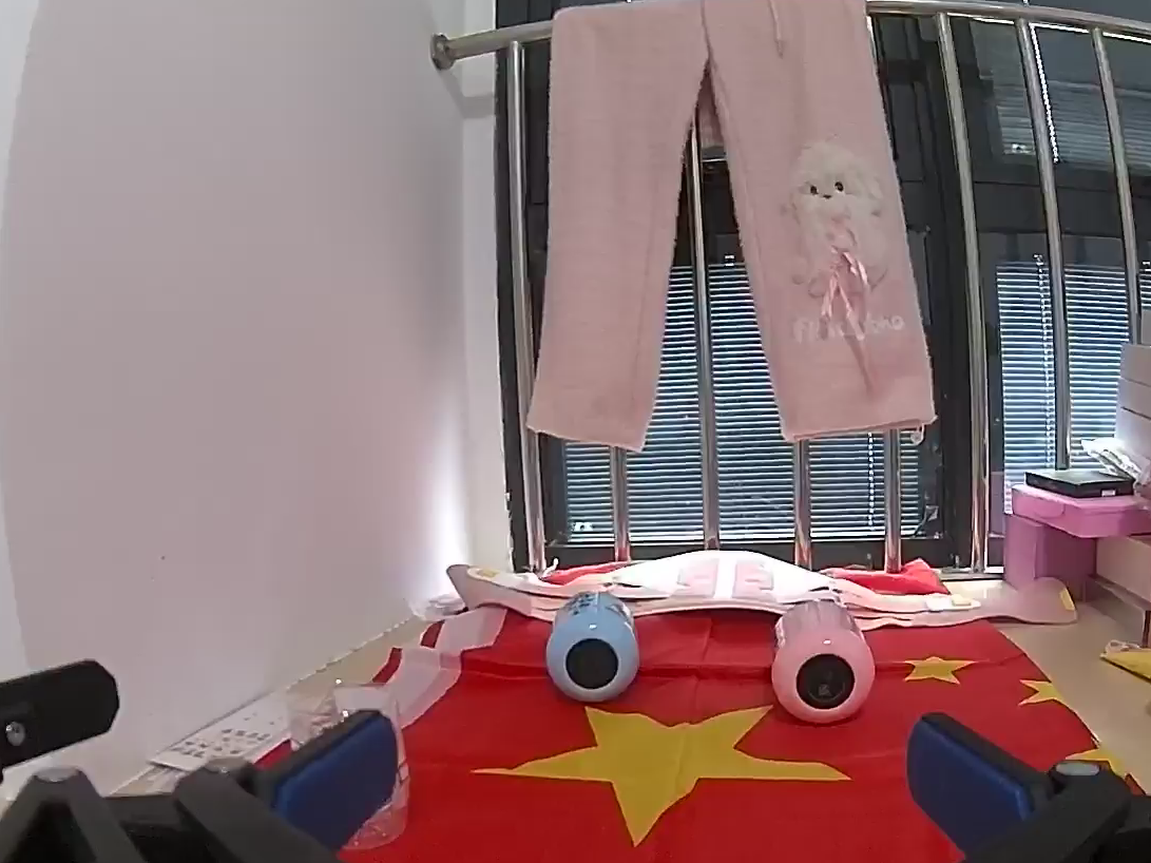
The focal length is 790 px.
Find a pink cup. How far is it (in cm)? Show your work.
Position in the image: (824, 668)
Endpoints: (773, 661), (873, 661)
Apparent span = 873 - 773 = 100 px
Physical span ≈ 7.7 cm
Distance from the camera = focal length × physical span / apparent span = 790 × 7.7 / 100 = 60.8 cm
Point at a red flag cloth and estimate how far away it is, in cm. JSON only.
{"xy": [684, 806], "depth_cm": 47.0}
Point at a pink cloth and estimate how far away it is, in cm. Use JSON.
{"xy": [789, 59], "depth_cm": 94.2}
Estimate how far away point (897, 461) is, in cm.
106.8
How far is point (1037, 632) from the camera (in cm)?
79.6
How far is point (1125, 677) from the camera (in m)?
0.627
